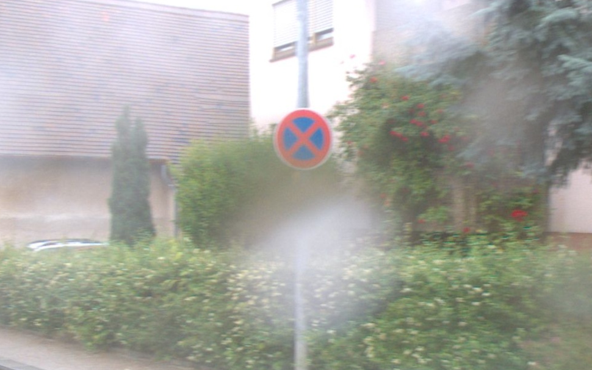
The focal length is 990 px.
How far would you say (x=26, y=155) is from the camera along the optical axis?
28.6 m

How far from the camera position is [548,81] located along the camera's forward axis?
931 centimetres

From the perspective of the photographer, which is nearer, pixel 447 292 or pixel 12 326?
pixel 447 292

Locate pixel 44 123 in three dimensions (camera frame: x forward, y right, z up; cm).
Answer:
(2969, -719, 166)

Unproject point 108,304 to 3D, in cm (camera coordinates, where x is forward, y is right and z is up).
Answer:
(1471, -271, -167)

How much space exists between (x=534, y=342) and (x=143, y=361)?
7594 millimetres

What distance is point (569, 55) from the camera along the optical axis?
900cm

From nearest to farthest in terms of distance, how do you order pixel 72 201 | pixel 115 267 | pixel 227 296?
pixel 227 296, pixel 115 267, pixel 72 201

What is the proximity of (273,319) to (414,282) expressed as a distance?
7.65 feet

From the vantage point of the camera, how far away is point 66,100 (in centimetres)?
3066

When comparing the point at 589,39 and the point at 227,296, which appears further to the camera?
the point at 227,296

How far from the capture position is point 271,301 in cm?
1055

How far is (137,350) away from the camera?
1429cm

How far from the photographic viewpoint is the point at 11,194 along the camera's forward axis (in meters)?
28.9

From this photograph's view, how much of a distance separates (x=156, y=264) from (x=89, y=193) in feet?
56.1

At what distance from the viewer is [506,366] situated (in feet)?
24.9

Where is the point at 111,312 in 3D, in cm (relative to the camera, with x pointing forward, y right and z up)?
(1491, -272, -180)

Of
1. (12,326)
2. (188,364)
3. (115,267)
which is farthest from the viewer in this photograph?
(12,326)

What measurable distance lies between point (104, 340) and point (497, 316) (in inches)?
348

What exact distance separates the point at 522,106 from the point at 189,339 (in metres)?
5.32

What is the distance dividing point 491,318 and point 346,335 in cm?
205

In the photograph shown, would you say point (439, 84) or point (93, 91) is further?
point (93, 91)

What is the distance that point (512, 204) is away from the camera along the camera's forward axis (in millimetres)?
17422
